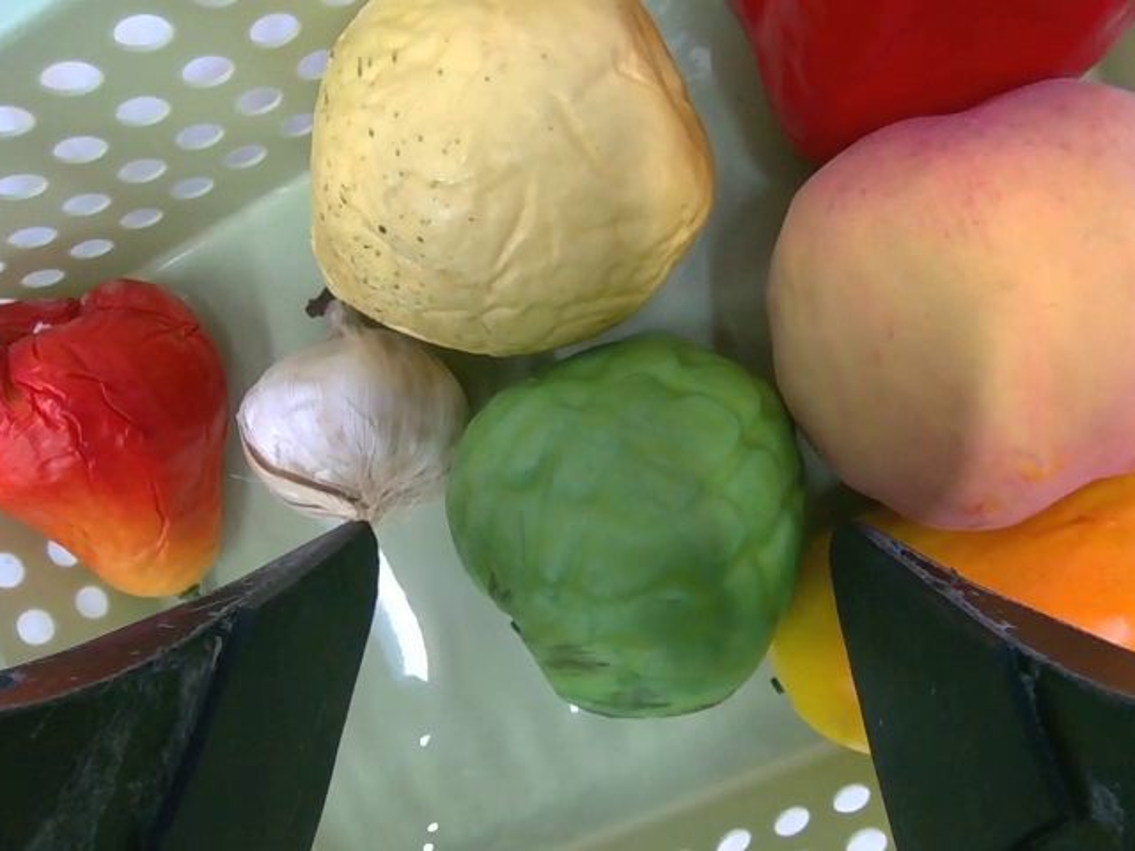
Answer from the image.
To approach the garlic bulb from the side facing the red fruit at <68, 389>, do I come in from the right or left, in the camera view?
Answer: left
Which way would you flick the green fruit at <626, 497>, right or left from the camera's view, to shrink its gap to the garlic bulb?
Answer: left
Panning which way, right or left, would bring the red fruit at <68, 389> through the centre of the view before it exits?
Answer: left
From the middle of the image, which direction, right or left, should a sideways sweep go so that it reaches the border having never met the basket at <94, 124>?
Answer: right
